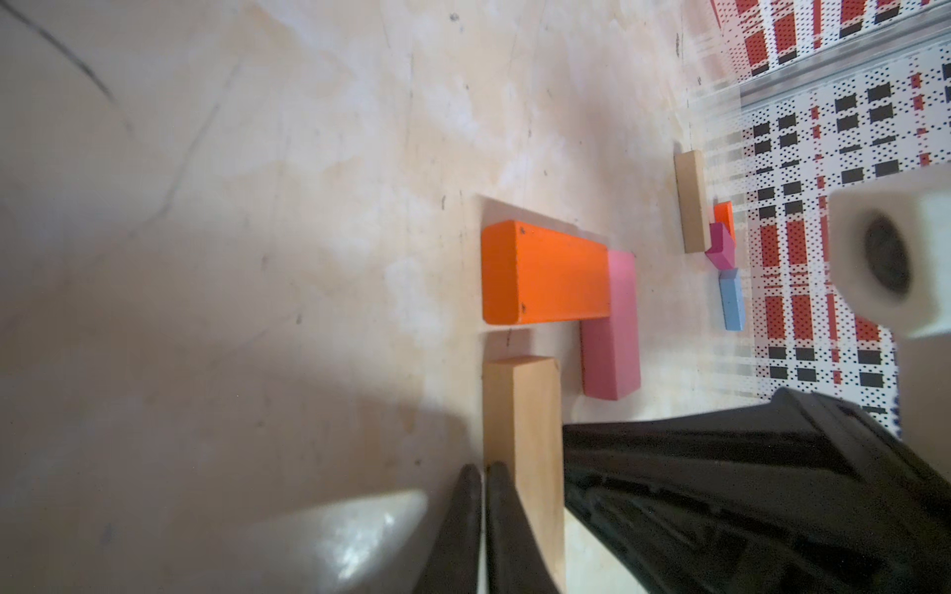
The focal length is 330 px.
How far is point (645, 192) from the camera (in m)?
0.22
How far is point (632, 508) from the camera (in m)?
0.11
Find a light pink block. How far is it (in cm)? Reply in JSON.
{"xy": [609, 335], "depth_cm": 14.0}
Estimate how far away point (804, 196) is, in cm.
55.3
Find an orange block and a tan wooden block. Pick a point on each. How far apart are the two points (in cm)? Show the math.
Orange block: at (546, 281), depth ≈ 10.6 cm
Tan wooden block: at (688, 162), depth ≈ 26.3 cm
Difference across the image ≈ 17.1 cm
Depth difference = 26.3 - 10.6 = 15.7 cm
Total distance = sqrt(difference across the image^2 + depth difference^2) = sqrt(17.1^2 + 15.7^2) = 23.2 cm
